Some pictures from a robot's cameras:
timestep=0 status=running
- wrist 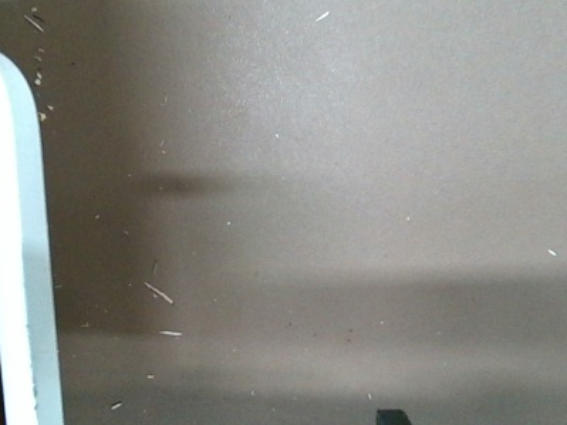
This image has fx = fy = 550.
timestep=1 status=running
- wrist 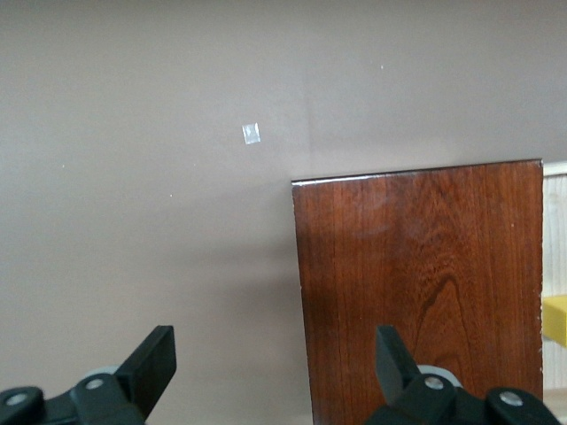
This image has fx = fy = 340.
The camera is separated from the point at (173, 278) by 58 centimeters.
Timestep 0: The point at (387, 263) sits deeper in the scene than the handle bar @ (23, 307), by 14 centimeters.
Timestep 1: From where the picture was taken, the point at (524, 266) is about 36 centimeters away.
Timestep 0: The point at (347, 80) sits 25 centimeters from the camera.
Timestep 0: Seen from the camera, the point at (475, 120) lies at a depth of 24 centimeters.
